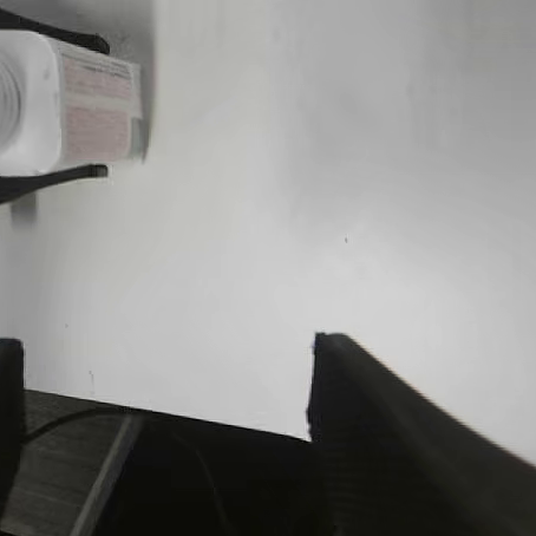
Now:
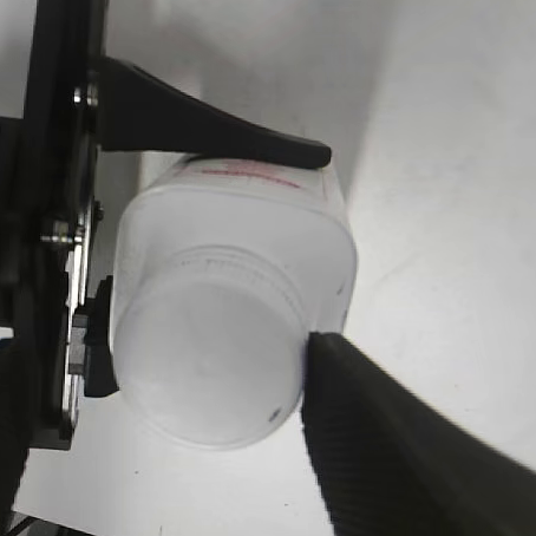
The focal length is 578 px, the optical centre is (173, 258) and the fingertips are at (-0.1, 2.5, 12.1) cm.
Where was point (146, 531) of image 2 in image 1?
[83, 379]
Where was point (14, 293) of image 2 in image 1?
out of view
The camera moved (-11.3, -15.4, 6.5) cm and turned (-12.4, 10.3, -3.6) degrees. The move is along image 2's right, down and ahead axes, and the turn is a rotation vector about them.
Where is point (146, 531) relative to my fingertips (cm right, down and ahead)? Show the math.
Match in image 1: (83, 379)
Lens distortion: small
With the camera's turn undone = (83, 379) rotated by (12.4, -10.3, 3.6) degrees = (-29, 245)
Disparity in y = 245 − 531 = -286 px
Pixels from centre = 245 − 258 = -13 px
Depth = (focal length × move down − pixels from centre × move ahead) ÷ disparity = (578 × (-15.4) − (-13) × 6.5) ÷ (-286) = (-8901.2 − (-84.5)) ÷ (-286) = -8816.7 ÷ (-286) = 30.8 cm
Right of the camera = (x − centre x) × depth ÷ focal length = (146 − 173) × 30.8 ÷ 578 = -1.4 cm
Down from the camera = (y − centre y) × depth ÷ focal length = (531 − 258) × 30.8 ÷ 578 = 14.5 cm
Offset = (right, down, depth) − fingertips = (-1.4, 14.5, 30.8) − (-0.1, 2.5, 12.1) = (-1.3, 12.0, 18.7) cm
Between the fingers? no
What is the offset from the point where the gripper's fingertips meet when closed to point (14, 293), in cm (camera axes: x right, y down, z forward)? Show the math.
Match in image 1: out of view, so can't triangulate
Depth ≈ 16.7 cm
Right of the camera = (x − centre x) × depth ÷ focal length = (14 − 173) × 16.7 ÷ 578 = -4.6 cm
Down from the camera = (y − centre y) × depth ÷ focal length = (293 − 258) × 16.7 ÷ 578 = 1.0 cm
Offset = (right, down, depth) − fingertips = (-4.6, 1.0, 16.7) − (-0.1, 2.5, 12.1) = (-4.5, -1.5, 4.6) cm
Between the fingers? no
